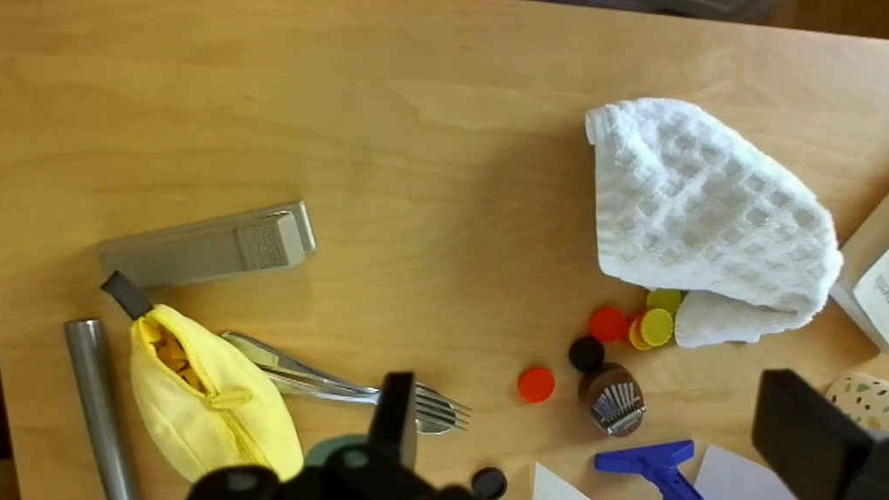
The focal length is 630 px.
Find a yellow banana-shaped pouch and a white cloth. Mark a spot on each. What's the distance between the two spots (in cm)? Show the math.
Yellow banana-shaped pouch: at (214, 412), depth ≈ 43.9 cm
White cloth: at (714, 223), depth ≈ 45.8 cm
Gap in the image plane ≈ 37.7 cm
Depth gap = 45.8 - 43.9 = 1.9 cm
Total distance = √(gap in the image plane² + depth gap²) = √(37.7² + 1.9²) = 37.7 cm
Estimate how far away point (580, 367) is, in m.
0.566
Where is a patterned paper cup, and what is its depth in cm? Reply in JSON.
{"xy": [887, 407], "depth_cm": 58.6}
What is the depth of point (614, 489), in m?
0.622
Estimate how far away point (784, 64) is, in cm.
53.4
